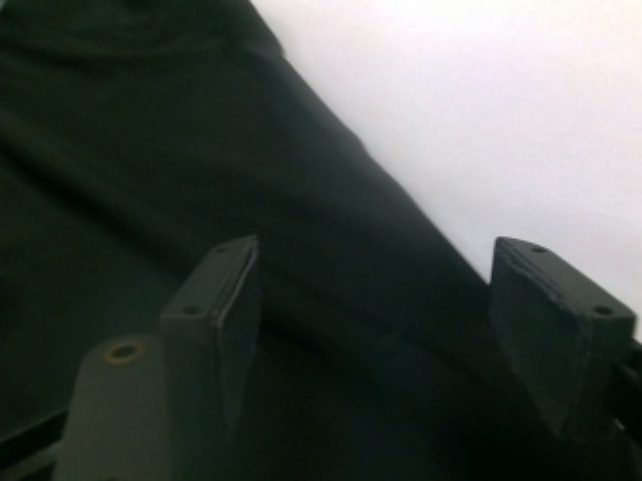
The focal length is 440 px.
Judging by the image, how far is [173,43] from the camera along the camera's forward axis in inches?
10.99

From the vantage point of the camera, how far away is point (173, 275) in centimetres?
18.1

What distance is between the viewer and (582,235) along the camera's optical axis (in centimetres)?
16.0

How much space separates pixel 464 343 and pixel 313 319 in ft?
0.173

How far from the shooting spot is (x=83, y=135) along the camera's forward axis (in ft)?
0.792

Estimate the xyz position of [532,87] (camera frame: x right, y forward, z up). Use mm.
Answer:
(106, 212, 77)

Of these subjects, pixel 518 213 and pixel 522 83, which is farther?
pixel 522 83

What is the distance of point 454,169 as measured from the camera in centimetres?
18.9

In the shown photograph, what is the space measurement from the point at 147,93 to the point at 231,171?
0.302 ft

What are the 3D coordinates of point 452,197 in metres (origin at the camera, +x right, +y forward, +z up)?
(0.055, 0.180, 0.018)

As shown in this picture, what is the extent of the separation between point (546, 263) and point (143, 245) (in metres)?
0.161

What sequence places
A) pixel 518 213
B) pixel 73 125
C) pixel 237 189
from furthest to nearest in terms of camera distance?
pixel 73 125, pixel 237 189, pixel 518 213

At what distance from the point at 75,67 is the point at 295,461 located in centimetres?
27.7

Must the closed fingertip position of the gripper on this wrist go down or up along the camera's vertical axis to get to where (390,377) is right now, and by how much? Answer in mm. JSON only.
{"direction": "down", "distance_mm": 39}

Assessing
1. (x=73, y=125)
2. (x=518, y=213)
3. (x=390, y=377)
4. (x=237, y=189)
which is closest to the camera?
(x=390, y=377)

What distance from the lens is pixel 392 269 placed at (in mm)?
165

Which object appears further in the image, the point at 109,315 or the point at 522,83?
the point at 522,83

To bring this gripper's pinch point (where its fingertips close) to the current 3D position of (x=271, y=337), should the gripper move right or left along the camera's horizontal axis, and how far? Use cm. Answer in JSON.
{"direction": "left", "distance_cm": 3.0}

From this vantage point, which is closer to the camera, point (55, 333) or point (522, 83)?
point (55, 333)

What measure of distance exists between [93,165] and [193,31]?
11.7 centimetres

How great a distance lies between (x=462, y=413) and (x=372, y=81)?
173 millimetres

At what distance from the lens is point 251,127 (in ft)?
0.736

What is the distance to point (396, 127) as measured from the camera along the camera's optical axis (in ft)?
0.688

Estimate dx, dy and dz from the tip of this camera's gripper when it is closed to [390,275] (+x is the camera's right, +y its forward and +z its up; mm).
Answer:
(13, 52, -7)

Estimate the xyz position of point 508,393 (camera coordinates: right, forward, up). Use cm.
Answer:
(5.4, 12.3, -4.4)

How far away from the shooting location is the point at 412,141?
7.98 inches

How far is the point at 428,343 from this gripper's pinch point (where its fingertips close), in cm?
5.1
